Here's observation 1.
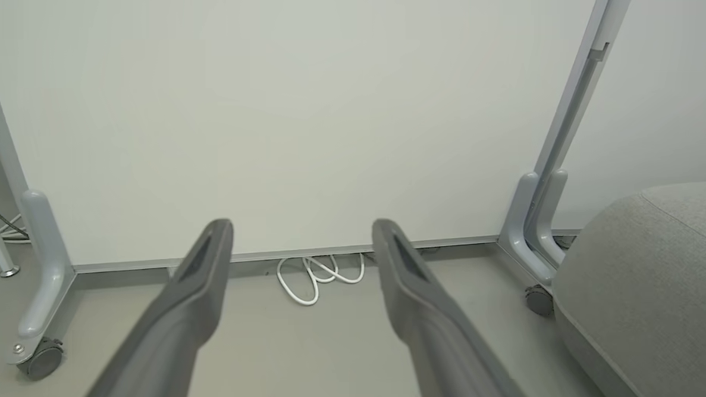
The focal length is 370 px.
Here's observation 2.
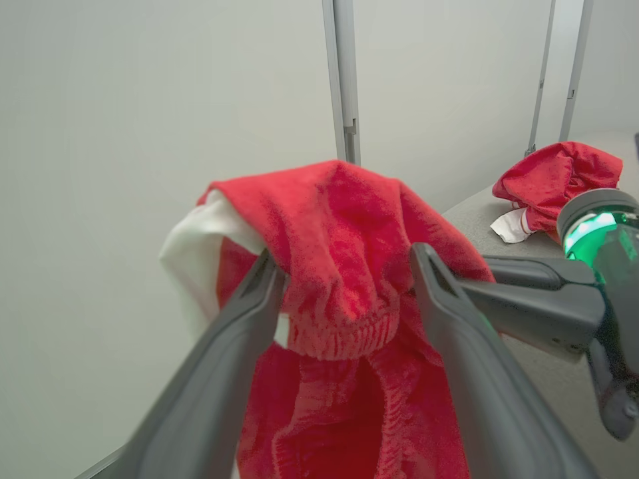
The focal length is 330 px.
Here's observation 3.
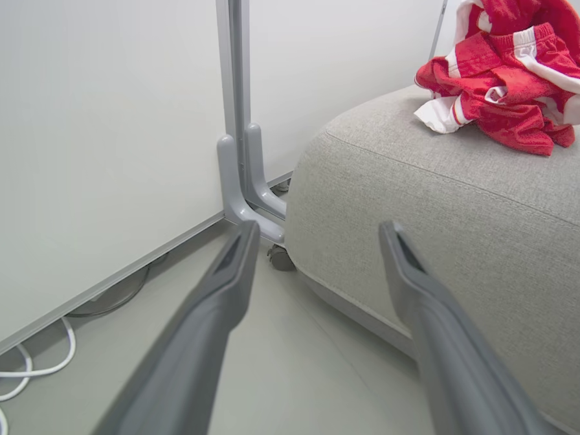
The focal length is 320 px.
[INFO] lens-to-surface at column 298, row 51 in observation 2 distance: 22.4 inches
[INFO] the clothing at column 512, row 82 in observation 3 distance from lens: 11.2 inches
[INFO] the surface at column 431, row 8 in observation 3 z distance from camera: 44.7 inches
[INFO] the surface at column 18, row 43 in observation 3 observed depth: 13.4 inches
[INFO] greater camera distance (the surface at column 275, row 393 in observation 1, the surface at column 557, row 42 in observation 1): the surface at column 557, row 42 in observation 1
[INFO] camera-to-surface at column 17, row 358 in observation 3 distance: 20.0 inches
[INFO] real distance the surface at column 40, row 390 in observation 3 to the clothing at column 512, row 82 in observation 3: 28.1 inches
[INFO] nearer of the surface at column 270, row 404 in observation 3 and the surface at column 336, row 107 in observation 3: the surface at column 270, row 404 in observation 3
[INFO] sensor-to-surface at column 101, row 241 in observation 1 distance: 25.1 inches
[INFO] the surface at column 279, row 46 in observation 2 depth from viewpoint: 21.5 inches
